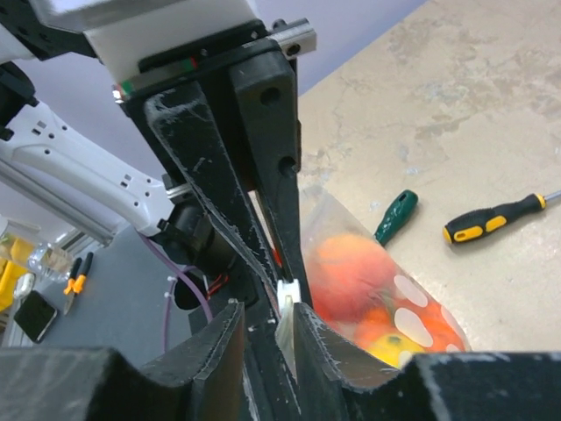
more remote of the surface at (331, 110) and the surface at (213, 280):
The surface at (331, 110)
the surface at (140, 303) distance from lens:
25.5 in
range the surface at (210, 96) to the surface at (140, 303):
23.2 in
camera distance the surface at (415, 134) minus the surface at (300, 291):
14.9 in
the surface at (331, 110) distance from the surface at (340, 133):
2.8 in
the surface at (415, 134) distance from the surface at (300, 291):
17.6 in
